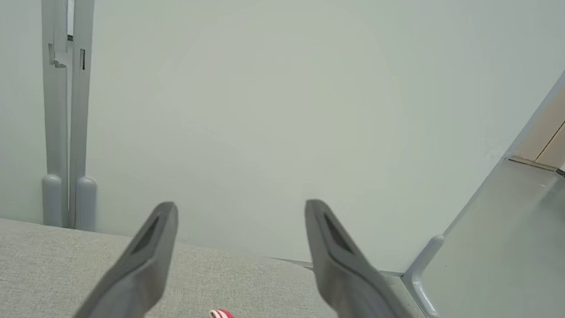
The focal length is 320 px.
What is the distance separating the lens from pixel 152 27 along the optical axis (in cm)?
52.5

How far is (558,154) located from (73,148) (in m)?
4.169

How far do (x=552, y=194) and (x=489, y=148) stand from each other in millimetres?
2647

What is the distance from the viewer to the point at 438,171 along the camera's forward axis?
0.831m

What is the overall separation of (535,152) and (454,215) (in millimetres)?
3131

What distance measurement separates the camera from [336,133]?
712mm

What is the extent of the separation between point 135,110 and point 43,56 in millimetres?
170

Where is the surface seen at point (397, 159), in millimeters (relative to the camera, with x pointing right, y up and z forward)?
(259, -5, 785)

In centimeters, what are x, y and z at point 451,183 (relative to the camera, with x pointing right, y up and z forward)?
(41.0, -6.3, 86.1)

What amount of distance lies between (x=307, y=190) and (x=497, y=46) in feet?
1.526

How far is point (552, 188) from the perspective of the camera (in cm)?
303.3

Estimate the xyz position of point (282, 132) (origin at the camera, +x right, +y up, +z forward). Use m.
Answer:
(0.000, 0.053, 0.678)

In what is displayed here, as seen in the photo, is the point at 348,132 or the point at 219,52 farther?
the point at 348,132

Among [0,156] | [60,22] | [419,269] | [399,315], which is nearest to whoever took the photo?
[399,315]

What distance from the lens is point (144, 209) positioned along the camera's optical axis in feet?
2.227

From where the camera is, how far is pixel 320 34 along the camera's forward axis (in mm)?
606

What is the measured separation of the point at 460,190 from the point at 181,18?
0.771 metres

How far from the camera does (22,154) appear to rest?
54.8 cm

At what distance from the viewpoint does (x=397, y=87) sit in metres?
0.696

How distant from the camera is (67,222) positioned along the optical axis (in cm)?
64.1

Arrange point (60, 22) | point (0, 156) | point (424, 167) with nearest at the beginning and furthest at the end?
point (60, 22) < point (0, 156) < point (424, 167)

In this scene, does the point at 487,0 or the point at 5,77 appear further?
the point at 487,0
